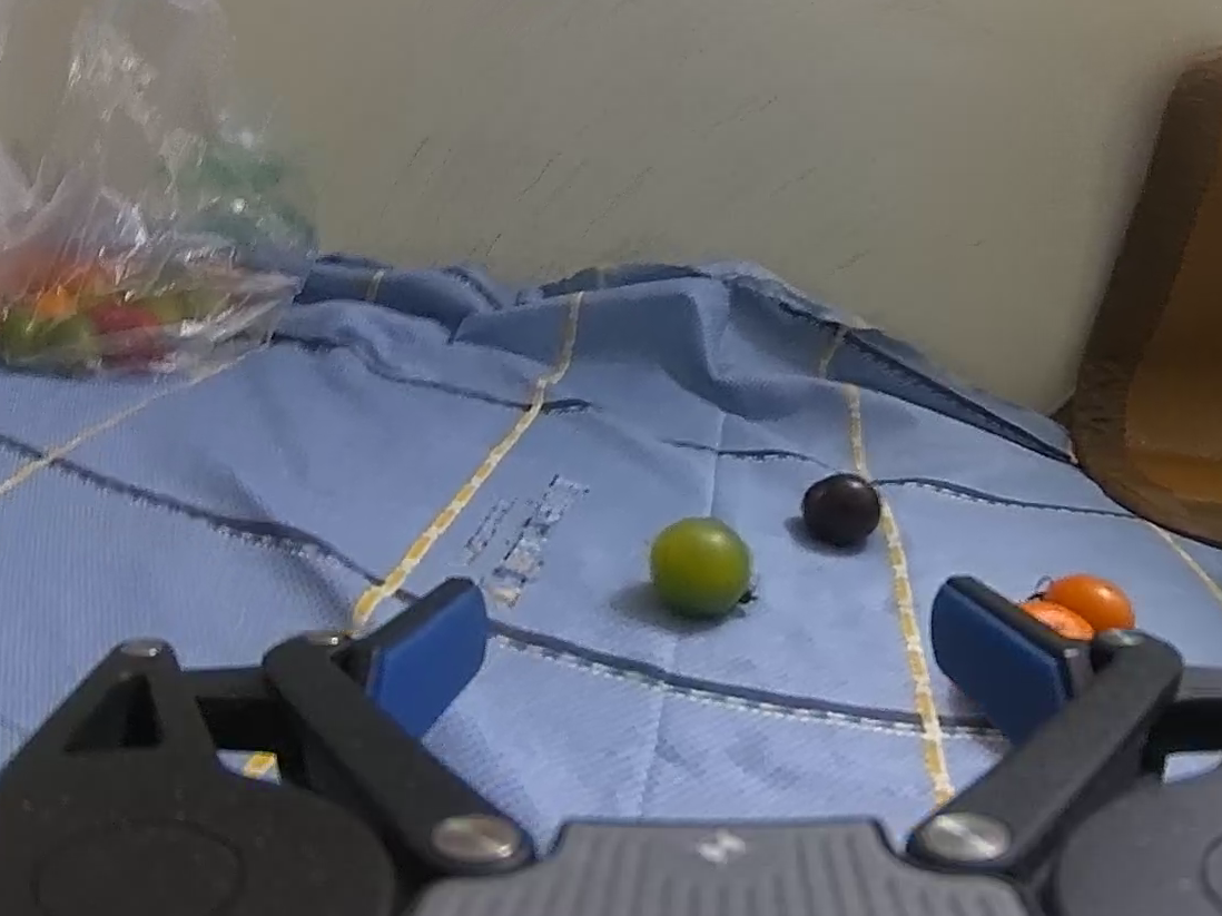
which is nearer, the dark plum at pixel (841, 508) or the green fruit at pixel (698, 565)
The green fruit is the nearer one.
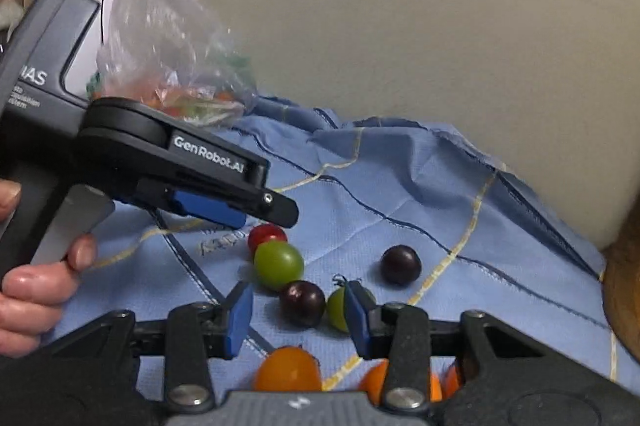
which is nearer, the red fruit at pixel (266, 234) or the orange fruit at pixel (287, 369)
The orange fruit is the nearer one.
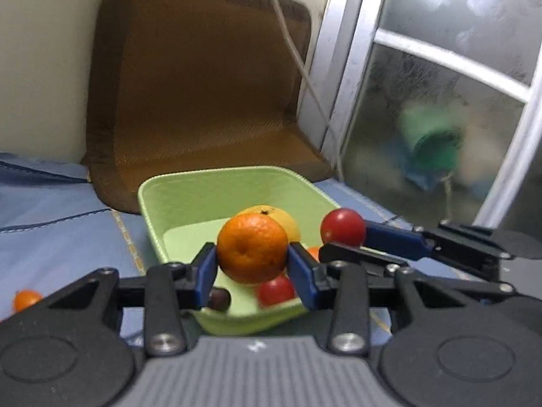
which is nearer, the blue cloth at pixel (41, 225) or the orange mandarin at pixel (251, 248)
The orange mandarin is the nearer one.
